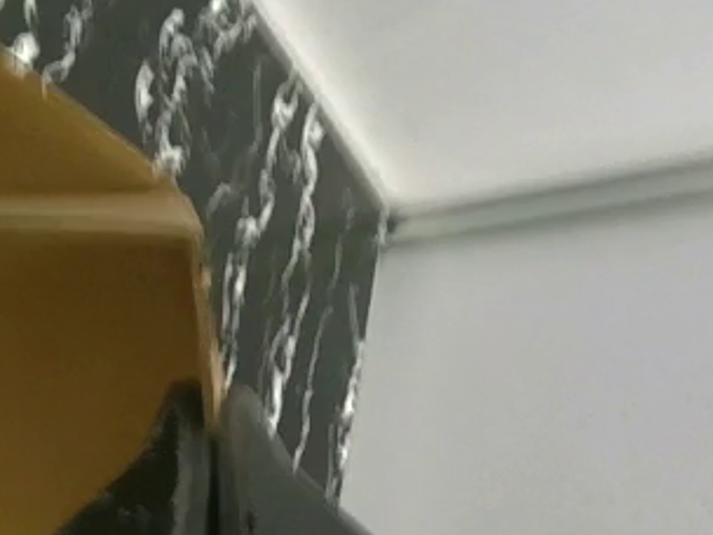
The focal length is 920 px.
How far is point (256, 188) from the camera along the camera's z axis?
0.574m

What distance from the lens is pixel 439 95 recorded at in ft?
2.313

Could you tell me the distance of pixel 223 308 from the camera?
20.51 inches

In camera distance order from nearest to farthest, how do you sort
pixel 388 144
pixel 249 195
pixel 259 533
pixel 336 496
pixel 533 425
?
pixel 259 533
pixel 249 195
pixel 336 496
pixel 533 425
pixel 388 144

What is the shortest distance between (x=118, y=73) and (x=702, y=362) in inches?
16.92

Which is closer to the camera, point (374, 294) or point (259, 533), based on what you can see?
point (259, 533)

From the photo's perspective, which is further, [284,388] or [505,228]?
[505,228]

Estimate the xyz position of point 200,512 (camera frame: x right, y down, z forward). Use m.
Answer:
(-0.016, 0.025, 0.092)

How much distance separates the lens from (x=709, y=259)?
690 millimetres

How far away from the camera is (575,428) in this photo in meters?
0.657

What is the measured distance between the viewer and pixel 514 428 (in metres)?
0.673

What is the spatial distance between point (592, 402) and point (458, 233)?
0.195 m

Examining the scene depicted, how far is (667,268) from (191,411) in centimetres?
62.2

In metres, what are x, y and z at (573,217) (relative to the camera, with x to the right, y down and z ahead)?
(0.168, -0.039, 0.758)

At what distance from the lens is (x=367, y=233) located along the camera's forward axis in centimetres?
71.8

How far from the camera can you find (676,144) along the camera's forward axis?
28.33 inches

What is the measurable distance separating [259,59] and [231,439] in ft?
1.680

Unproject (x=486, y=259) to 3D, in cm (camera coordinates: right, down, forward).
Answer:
(10.3, -0.6, 77.0)

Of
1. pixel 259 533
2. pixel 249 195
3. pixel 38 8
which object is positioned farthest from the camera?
pixel 249 195

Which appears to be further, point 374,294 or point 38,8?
point 374,294

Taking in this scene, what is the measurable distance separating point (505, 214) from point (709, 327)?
0.185 m

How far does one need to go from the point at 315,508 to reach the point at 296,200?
0.530 meters

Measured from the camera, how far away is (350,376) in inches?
25.83
